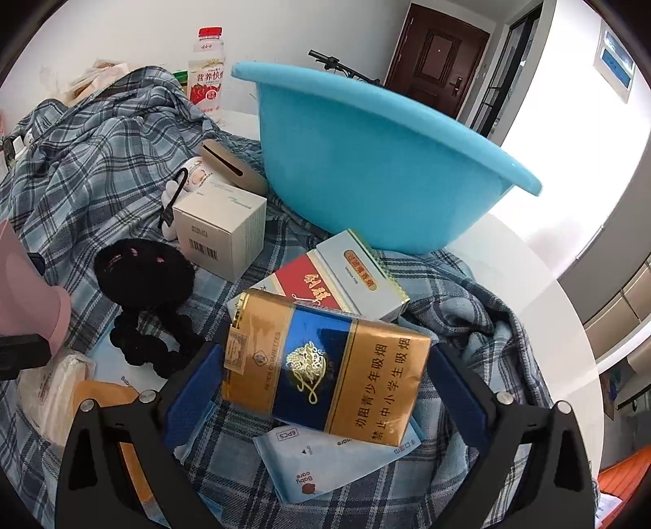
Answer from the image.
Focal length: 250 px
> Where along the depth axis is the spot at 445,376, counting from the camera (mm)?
Estimated at 84 mm.
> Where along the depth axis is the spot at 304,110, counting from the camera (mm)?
Estimated at 118 mm.
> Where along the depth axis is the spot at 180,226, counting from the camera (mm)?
Estimated at 145 mm.
